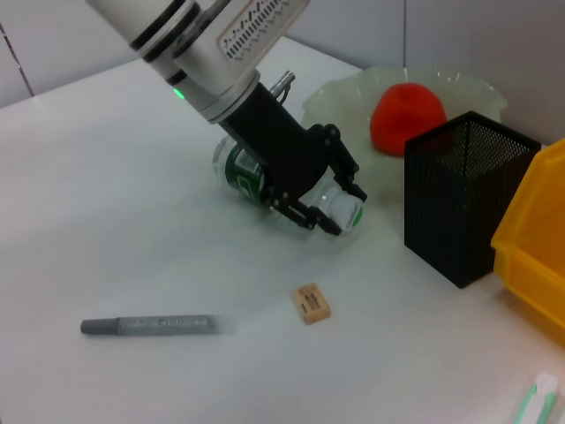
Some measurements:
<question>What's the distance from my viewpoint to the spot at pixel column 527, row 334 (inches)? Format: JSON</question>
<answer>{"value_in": 16.0}</answer>
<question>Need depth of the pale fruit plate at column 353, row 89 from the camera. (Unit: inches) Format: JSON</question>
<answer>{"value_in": 25.8}</answer>
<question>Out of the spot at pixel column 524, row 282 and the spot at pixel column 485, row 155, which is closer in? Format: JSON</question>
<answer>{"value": "spot at pixel column 524, row 282"}</answer>
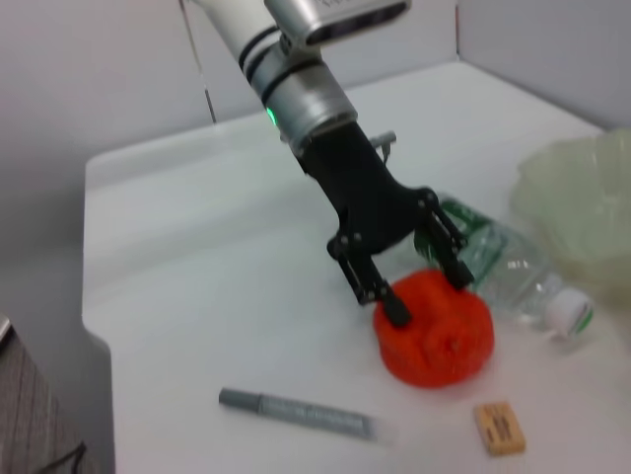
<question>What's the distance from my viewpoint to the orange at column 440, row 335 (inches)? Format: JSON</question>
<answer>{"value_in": 15.5}</answer>
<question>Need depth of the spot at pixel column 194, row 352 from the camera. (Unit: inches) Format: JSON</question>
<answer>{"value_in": 19.3}</answer>
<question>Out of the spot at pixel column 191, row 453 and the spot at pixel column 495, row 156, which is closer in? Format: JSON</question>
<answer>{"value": "spot at pixel column 191, row 453"}</answer>
